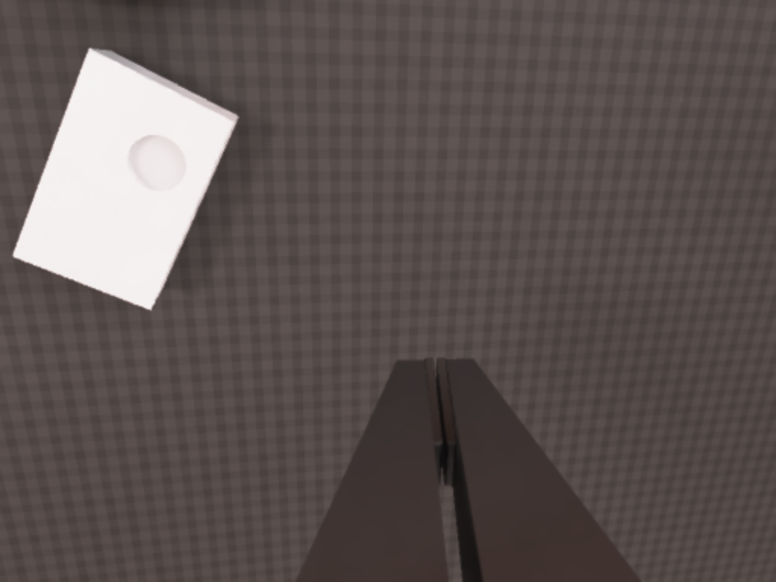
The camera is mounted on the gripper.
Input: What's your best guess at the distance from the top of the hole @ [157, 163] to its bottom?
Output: about 0.5 cm
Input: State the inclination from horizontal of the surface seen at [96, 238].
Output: about 0°
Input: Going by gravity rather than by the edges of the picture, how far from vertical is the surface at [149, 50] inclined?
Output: about 90°
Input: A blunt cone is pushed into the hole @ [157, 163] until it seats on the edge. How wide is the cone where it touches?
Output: about 1.9 cm
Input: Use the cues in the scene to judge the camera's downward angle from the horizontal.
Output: about 67°
